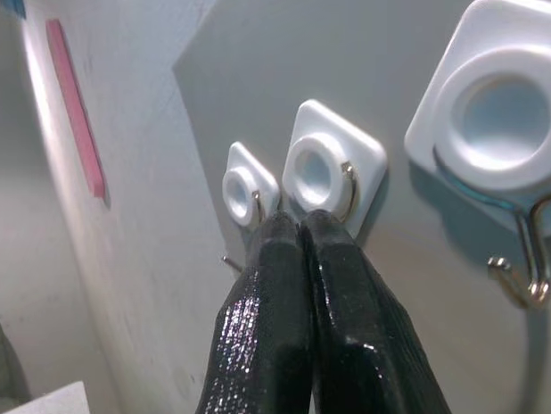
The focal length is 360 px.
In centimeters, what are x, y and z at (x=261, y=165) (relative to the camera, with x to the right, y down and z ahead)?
(-0.6, -1.9, 16.2)

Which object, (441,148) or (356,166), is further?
(356,166)

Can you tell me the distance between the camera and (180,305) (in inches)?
13.88

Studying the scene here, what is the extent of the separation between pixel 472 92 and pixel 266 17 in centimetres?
8.4

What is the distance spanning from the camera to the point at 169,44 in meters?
0.217

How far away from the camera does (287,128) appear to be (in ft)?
0.452

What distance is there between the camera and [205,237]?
25.1 centimetres

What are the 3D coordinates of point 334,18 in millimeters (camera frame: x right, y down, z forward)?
(17, -56, 106)

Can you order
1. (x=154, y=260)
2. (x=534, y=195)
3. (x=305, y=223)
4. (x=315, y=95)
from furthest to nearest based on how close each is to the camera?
(x=154, y=260), (x=315, y=95), (x=305, y=223), (x=534, y=195)

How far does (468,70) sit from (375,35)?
0.031 meters

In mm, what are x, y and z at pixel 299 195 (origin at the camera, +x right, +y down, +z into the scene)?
(9, -4, 133)

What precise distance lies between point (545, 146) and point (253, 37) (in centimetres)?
10.9

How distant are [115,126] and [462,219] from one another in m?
0.382

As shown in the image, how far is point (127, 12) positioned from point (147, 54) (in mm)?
44

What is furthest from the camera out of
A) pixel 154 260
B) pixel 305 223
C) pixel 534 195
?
pixel 154 260

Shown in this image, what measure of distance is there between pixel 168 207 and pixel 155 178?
34mm

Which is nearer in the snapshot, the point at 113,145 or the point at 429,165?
the point at 429,165

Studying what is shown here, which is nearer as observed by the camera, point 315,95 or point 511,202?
point 511,202

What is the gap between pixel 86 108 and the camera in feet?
1.711

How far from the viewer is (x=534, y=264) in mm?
78

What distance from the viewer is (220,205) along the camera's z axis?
0.694 ft

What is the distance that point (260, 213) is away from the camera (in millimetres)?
165

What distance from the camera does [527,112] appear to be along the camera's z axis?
6.9 centimetres
